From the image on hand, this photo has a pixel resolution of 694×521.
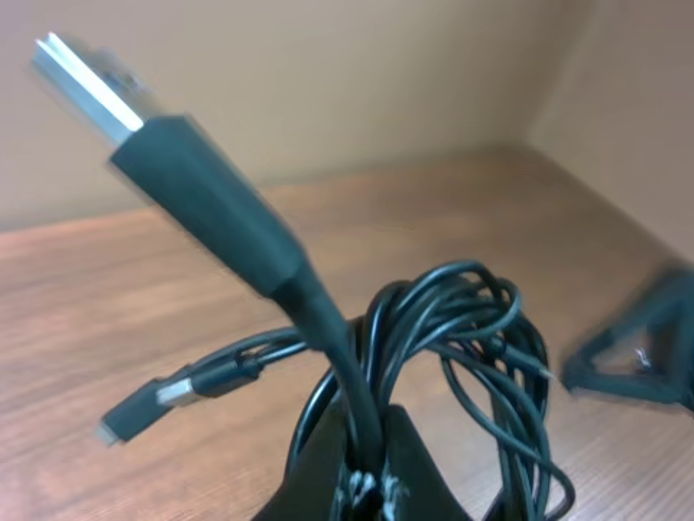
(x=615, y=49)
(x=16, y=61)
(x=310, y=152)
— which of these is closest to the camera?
(x=16, y=61)

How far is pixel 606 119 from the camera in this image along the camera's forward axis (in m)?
0.838

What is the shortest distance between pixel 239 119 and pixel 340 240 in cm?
20.5

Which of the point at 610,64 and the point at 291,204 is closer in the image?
the point at 291,204

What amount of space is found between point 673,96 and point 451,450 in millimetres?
689

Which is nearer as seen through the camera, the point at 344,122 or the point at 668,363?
the point at 668,363

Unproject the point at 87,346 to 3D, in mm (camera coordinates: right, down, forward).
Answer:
(-248, 82, 457)

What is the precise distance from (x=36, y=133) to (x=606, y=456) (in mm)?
686

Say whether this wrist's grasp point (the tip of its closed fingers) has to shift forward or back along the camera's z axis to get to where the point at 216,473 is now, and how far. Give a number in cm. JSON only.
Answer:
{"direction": "forward", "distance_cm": 29.8}

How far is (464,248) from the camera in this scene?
68.1 cm

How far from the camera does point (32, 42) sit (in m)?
0.453

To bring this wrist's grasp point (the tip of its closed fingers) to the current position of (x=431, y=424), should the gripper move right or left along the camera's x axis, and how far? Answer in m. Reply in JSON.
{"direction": "right", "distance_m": 0.081}

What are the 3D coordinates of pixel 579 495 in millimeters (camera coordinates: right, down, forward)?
(222, 225, 434)

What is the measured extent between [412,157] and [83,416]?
635 millimetres

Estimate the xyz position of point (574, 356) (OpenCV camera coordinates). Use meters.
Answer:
(0.091, 0.039, 0.183)

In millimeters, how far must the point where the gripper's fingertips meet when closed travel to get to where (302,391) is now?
384

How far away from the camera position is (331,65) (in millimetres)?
631

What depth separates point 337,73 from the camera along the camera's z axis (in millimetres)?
644

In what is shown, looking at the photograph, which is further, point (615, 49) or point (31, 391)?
point (615, 49)

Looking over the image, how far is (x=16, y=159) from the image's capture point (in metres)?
0.514

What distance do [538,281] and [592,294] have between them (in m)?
0.082

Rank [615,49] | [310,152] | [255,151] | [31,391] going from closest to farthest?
1. [31,391]
2. [255,151]
3. [310,152]
4. [615,49]

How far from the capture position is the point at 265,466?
0.405 meters

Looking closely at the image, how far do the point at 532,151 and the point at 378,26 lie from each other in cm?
49.4

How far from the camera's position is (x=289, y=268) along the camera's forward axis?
68 millimetres

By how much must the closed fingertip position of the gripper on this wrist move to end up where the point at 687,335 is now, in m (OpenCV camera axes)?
(0.145, -0.001, 0.101)

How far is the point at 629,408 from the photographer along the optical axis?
51.9 centimetres
